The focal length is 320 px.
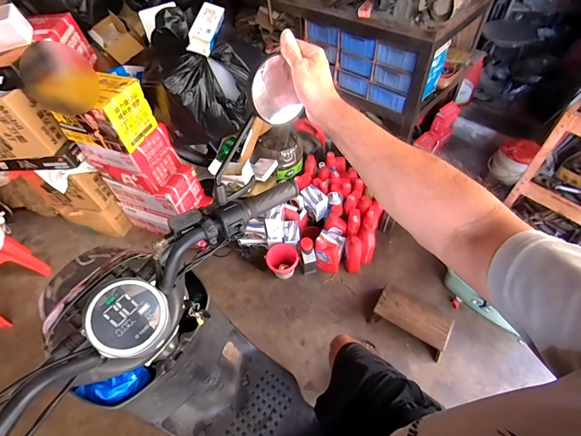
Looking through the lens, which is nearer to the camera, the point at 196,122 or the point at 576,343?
the point at 576,343

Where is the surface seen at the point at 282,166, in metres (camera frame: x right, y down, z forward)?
(-0.042, -0.287, 1.785)

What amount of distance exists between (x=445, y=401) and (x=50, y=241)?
89.47 inches

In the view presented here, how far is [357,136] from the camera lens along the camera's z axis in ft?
1.340

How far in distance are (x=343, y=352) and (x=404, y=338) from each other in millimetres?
765

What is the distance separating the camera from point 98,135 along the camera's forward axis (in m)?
1.226

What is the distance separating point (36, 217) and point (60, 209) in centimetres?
40.0

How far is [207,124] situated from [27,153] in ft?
2.635

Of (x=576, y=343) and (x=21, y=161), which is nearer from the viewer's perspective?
(x=576, y=343)

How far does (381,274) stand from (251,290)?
0.673 m

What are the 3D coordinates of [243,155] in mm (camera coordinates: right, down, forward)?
(-233, -307, 1563)

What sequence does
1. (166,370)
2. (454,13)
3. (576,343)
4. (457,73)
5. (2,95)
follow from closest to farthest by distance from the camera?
(576,343)
(166,370)
(2,95)
(454,13)
(457,73)

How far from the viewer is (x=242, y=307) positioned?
5.031 feet

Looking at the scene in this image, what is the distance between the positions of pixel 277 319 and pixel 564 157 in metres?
1.647

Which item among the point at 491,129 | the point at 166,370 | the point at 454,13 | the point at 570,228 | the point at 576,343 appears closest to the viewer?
the point at 576,343

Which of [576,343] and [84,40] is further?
[84,40]

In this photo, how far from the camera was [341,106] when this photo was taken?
16.70 inches

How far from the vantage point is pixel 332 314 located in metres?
1.503

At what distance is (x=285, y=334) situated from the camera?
143.0cm

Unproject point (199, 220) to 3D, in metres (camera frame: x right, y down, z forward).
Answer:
(-0.147, 0.005, 0.511)

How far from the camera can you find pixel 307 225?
1764 millimetres

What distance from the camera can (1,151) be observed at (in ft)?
4.590

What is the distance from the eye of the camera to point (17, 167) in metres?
1.484
